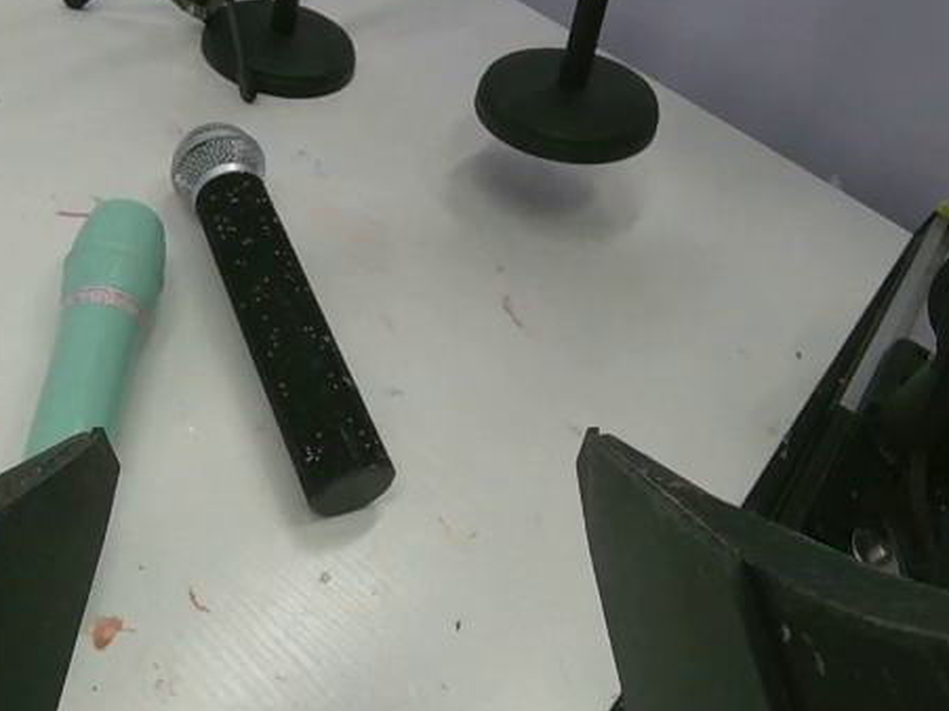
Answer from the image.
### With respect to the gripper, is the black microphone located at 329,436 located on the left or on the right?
Hmm, left.

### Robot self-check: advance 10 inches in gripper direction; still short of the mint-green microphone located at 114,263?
no

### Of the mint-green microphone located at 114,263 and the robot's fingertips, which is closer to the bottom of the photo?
The robot's fingertips are nearer the bottom of the photo than the mint-green microphone located at 114,263.

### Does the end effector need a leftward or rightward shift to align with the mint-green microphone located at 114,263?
For the mint-green microphone located at 114,263, it's left.

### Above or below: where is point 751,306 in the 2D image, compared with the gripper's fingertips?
In the 2D image, point 751,306 is above the gripper's fingertips.

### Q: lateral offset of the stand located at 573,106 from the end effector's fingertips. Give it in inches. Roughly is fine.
5 inches to the right, more or less.

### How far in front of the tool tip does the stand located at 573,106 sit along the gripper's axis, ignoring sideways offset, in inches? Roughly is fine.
Still 13 inches.

